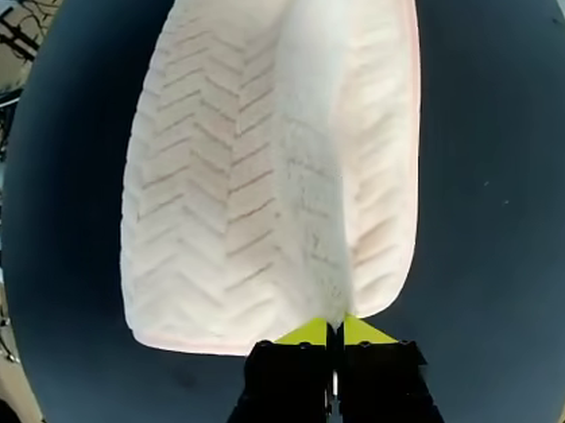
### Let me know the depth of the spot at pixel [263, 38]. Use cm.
18.5

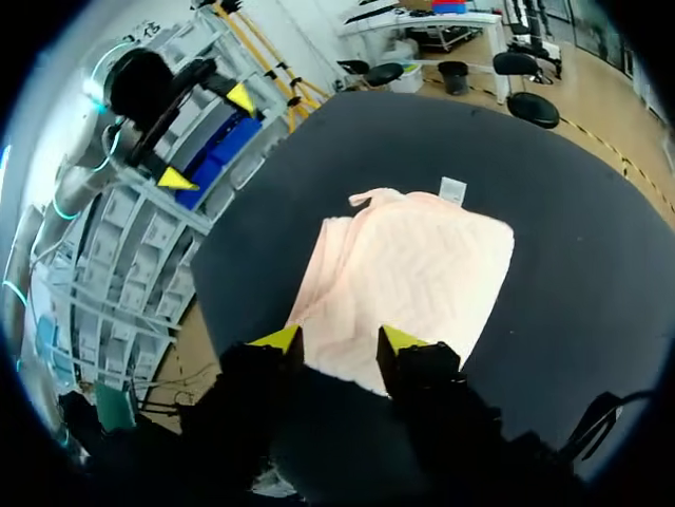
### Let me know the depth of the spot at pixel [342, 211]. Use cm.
33.8

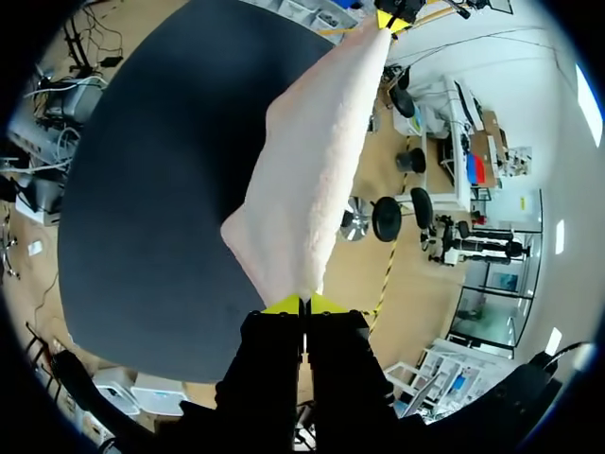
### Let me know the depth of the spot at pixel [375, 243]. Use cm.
172.1

